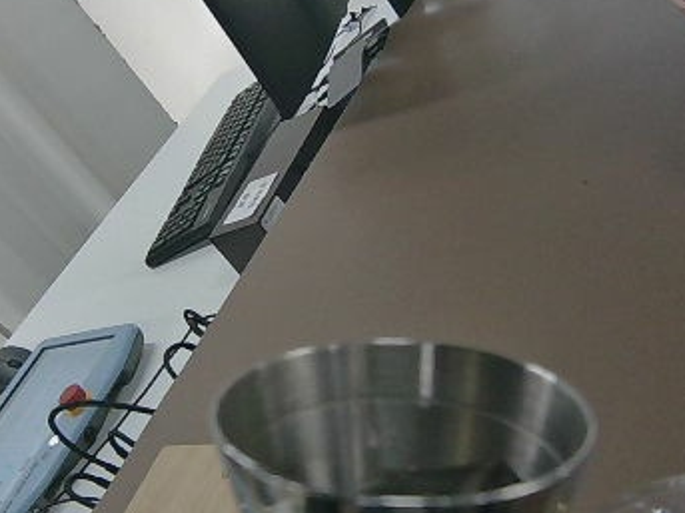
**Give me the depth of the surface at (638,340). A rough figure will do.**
51 centimetres

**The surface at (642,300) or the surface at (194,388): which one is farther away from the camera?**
The surface at (194,388)

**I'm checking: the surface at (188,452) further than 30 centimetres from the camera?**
Yep

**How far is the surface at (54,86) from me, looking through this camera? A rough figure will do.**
250 centimetres

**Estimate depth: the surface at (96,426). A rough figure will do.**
102 centimetres

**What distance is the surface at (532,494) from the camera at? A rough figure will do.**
18 centimetres

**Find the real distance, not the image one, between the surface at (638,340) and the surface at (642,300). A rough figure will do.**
3 centimetres

